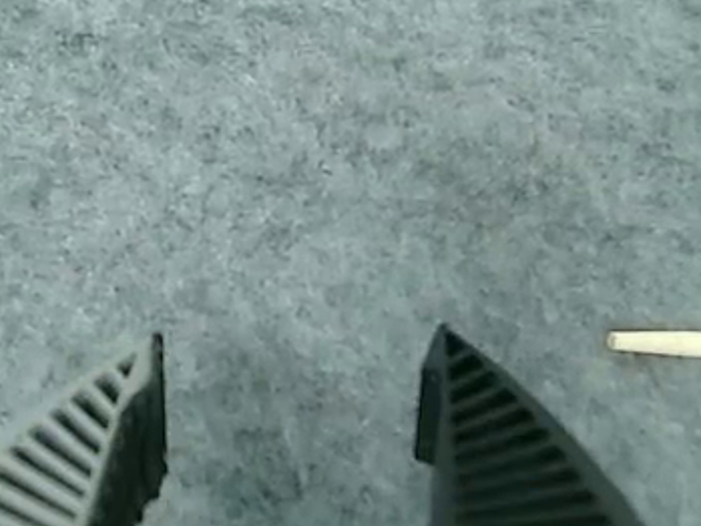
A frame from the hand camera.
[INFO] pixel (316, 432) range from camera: 16.6 cm
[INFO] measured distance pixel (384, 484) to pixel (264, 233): 5.1 cm
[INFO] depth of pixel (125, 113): 17.4 cm
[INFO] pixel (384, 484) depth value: 16.7 cm
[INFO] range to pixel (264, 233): 17.4 cm
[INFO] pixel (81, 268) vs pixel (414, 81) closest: pixel (81, 268)
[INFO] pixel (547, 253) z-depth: 18.6 cm
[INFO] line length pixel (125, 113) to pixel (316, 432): 7.1 cm
